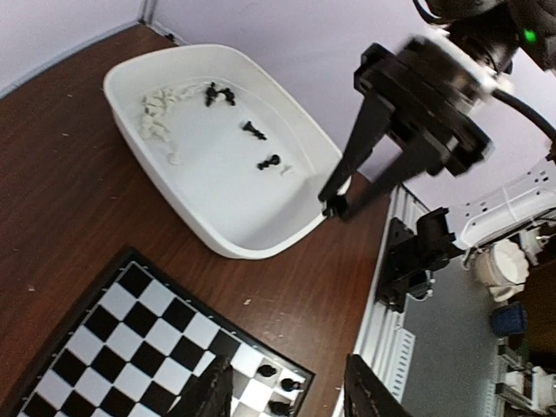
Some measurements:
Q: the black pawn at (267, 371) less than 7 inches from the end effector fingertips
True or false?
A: False
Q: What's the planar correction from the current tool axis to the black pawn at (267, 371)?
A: Left: 1.0 inches, then down: 8.3 inches
